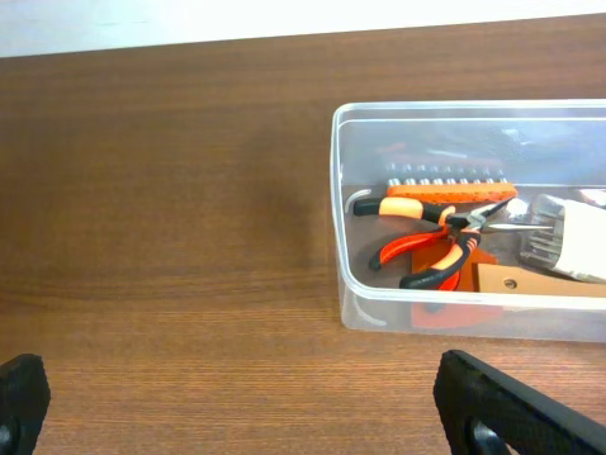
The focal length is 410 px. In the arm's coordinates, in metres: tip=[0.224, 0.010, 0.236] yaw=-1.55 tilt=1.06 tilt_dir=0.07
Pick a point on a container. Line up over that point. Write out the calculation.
Container: pixel (566, 146)
Going straight down, the gripper lands: below the image
Error right in the image ≈ 0.279 m
Error up in the image ≈ 0.250 m
Image right, in the arm's axes = (cos(yaw), sin(yaw)) = (cos(-1.55), sin(-1.55)) = (0.021, -1.000)
Image up, in the arm's axes = (-sin(yaw), cos(yaw)) = (1.000, 0.021)
Move = error right × image right + error up × image up = 0.279 × (0.021, -1.000) + 0.250 × (1.000, 0.021) = (0.256, -0.274) m
New position = tip + move = (0.224, 0.010) + (0.256, -0.274) = (0.480, -0.264) m
Length of the move = √(0.256² + (-0.274)²) = 0.375 m
Lined up before moving (within 0.02 m)? 0.375 ≥ 0.02, so no
